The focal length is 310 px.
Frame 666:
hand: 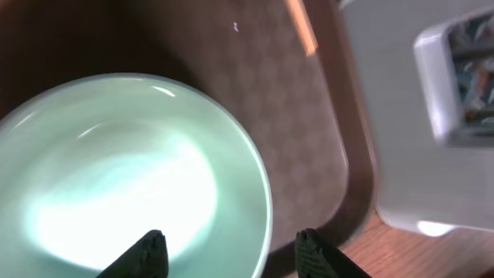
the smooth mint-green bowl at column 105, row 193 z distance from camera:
15 centimetres
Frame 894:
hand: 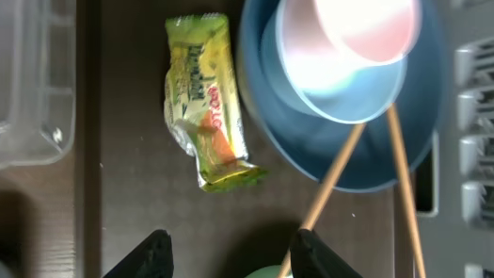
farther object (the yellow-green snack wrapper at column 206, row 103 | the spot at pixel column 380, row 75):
the spot at pixel column 380, row 75
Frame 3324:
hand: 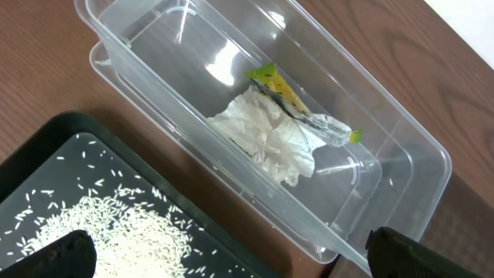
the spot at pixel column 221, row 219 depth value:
31 centimetres
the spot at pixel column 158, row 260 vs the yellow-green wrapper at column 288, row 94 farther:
the yellow-green wrapper at column 288, row 94
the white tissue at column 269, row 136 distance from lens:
30 centimetres
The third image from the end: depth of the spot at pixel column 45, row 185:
13 centimetres
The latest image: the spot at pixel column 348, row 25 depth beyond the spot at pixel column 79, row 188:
14 centimetres
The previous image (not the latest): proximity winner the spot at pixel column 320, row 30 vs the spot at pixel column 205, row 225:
the spot at pixel column 320, row 30
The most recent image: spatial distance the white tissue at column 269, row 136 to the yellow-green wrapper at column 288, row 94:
5 centimetres
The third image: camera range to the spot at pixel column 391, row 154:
33 centimetres
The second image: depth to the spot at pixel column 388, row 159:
26 centimetres
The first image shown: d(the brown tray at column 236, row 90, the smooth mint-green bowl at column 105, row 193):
9 centimetres
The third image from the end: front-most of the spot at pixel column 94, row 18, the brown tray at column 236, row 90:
the spot at pixel column 94, row 18
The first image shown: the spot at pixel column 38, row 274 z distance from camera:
13 centimetres
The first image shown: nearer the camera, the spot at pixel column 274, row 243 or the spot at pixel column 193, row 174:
the spot at pixel column 193, row 174
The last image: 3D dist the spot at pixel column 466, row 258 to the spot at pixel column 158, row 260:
38 centimetres
